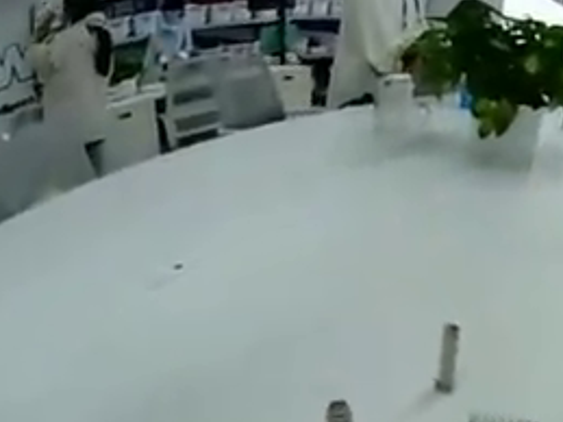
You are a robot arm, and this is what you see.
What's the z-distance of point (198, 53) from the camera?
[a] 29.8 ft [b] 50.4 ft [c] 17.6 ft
c

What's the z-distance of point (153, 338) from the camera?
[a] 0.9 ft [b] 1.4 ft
b

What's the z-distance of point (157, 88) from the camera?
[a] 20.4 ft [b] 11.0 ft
b

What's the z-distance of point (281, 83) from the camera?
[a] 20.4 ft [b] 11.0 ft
b

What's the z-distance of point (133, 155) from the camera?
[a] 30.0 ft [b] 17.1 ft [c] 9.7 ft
c

